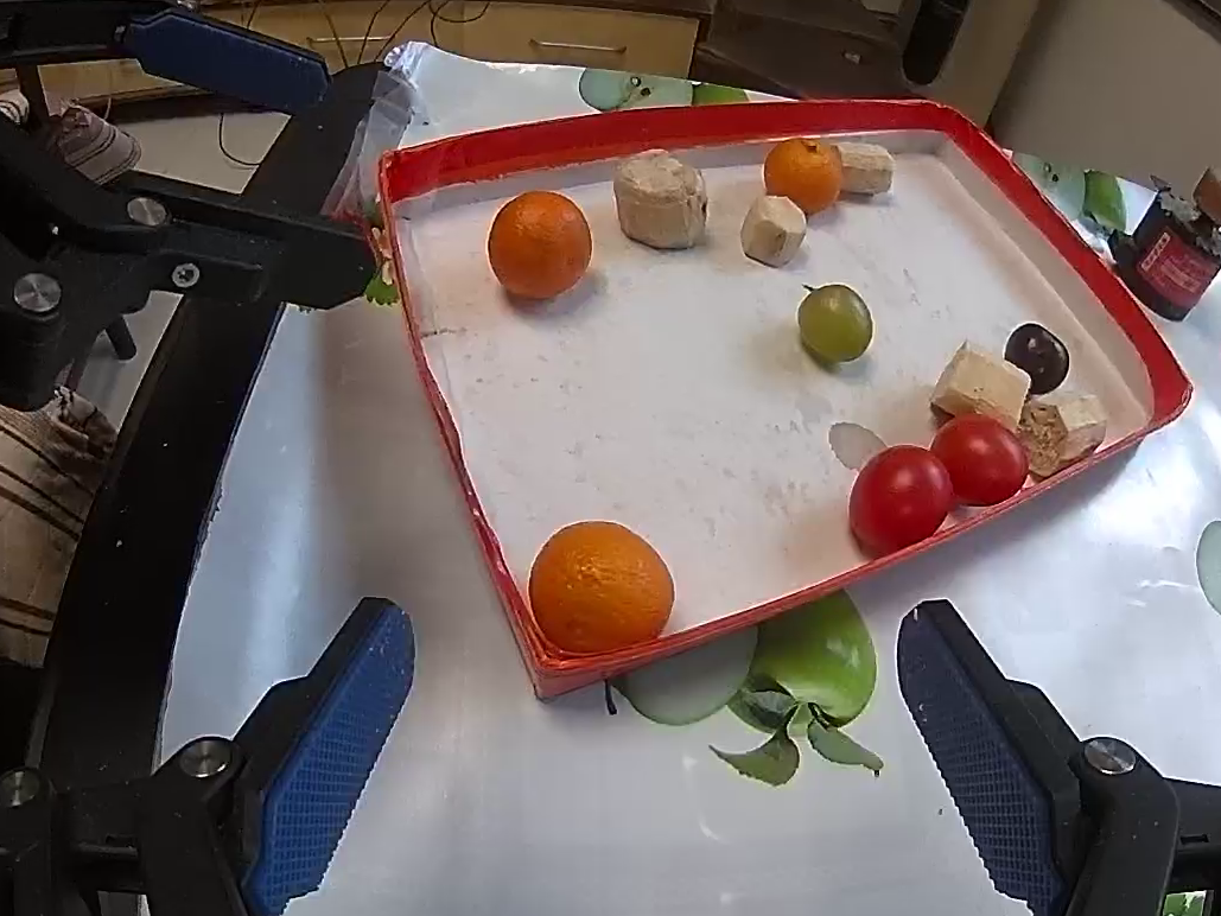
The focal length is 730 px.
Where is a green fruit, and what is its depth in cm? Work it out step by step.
Position in the image: (833, 319)
Endpoints: (825, 287), (844, 363)
Apparent span = sqrt((844 - 825)^2 + (363 - 287)^2) = 78 px
True span: about 2.8 cm
Depth = focal length * true span / apparent span = 730 * 2.8 / 78 = 26.2 cm
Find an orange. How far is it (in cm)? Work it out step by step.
Position in the image: (596, 587)
Endpoints: (584, 522), (614, 649)
Apparent span = sqrt((614 - 584)^2 + (649 - 522)^2) = 130 px
True span: about 3.1 cm
Depth = focal length * true span / apparent span = 730 * 3.1 / 130 = 17.4 cm
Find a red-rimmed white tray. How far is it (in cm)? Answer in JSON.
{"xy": [662, 400], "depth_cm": 23.8}
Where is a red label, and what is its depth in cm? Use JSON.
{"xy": [1176, 266], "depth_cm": 32.8}
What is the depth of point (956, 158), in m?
0.358
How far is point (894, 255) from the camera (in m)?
0.307
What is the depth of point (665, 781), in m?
0.167
